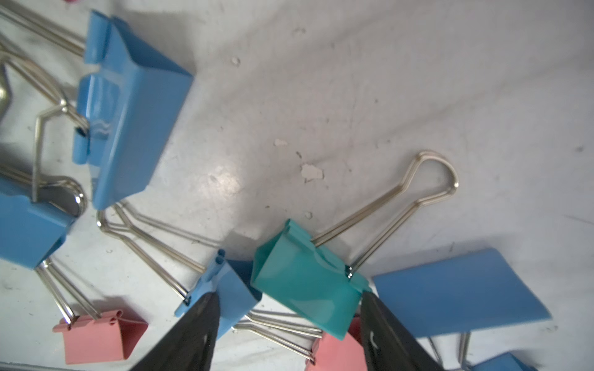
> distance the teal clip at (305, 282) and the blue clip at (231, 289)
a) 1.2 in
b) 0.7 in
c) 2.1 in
a) 1.2 in
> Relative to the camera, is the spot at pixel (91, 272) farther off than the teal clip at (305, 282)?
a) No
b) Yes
b) Yes
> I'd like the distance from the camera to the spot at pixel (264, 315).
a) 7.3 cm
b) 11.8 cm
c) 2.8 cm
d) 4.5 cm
b) 11.8 cm
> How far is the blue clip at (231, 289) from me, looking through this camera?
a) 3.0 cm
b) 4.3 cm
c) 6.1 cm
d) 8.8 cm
d) 8.8 cm
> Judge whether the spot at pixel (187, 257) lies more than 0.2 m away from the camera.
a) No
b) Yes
a) No
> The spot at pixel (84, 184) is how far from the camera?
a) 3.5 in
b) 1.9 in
a) 3.5 in
